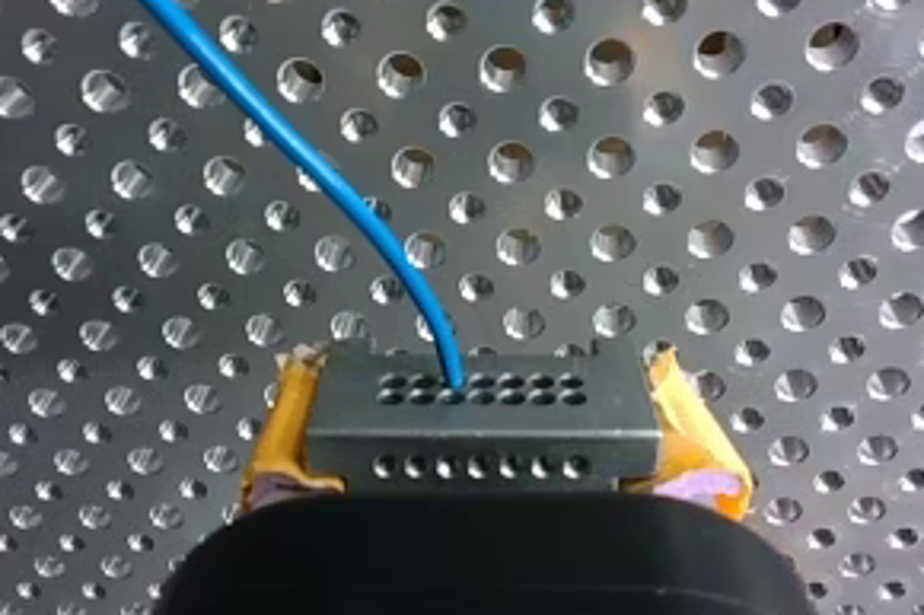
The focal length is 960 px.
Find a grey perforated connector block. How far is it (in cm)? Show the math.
Pixel: (546, 428)
Edges: (313, 415), (654, 415)
Span in pixels = 654 - 313 = 341 px
Actual span ≈ 4.0 cm
Distance = focal length · actual span / span in pixels = 960 · 4.0 / 341 = 11.3 cm
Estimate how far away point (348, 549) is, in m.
0.078
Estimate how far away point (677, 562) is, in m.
0.076
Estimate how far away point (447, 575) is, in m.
0.076
